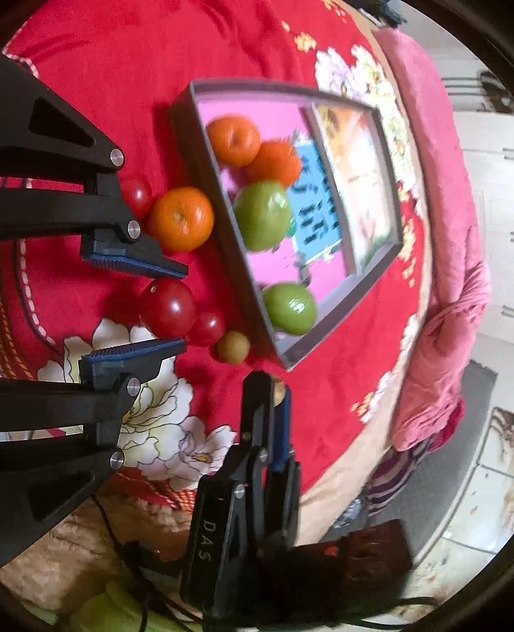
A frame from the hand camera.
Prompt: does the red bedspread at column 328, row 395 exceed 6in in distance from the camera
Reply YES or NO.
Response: YES

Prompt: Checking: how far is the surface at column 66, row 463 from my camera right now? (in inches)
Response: 1.7in

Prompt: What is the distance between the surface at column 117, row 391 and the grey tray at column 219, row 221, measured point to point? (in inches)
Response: 4.6in

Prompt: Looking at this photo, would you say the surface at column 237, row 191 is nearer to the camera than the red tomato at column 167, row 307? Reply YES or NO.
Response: NO

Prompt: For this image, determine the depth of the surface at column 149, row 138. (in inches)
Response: 4.7in

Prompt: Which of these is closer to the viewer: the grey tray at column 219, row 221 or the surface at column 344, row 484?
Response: the grey tray at column 219, row 221

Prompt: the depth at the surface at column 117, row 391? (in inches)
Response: 2.7in

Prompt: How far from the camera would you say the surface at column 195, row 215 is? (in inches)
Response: 5.1in

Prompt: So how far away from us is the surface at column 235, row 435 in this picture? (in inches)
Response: 8.3in

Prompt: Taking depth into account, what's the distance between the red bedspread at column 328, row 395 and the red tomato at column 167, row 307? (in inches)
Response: 11.1in

